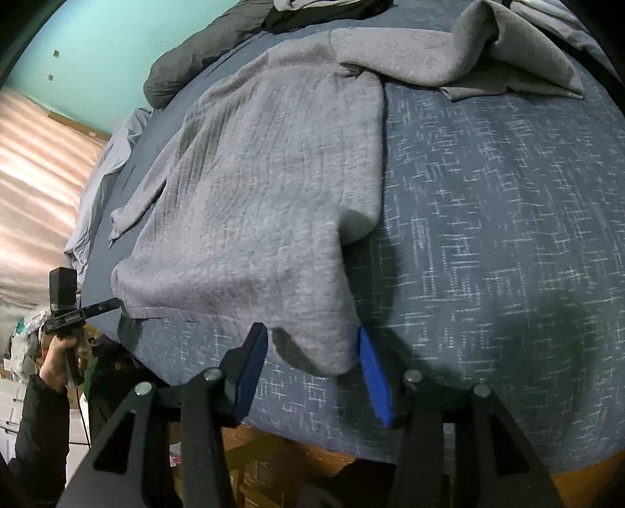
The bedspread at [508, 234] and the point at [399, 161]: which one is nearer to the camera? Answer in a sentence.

Measured from the camera, the closer of the bedspread at [508, 234] and the point at [399, 161] is the bedspread at [508, 234].

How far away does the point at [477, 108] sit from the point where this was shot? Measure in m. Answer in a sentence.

The range from the camera to the point at [477, 108] is 0.137 metres.

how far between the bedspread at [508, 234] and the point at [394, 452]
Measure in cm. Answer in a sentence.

distance from the bedspread at [508, 234] to the point at [394, 452] is roughly 15.3 centimetres

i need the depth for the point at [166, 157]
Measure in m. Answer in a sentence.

The depth of the point at [166, 157] is 0.453 metres.

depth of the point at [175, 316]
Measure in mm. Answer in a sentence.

The camera is separated from the point at [175, 316] by 260 millimetres.

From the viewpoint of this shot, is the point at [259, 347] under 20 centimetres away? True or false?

true

